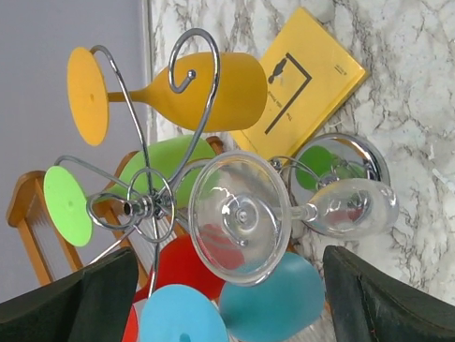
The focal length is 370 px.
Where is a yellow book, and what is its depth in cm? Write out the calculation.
Pixel: (312, 72)
Edges: (238, 143), (334, 40)
Apparent span = √((334 − 238)² + (143 − 40)²) = 141 px
Real span ≈ 21.2 cm
Distance = focal length × real span ÷ apparent span = 370 × 21.2 ÷ 141 = 55.6 cm
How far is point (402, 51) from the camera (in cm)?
45.3
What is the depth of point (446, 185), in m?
0.437
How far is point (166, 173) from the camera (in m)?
0.369
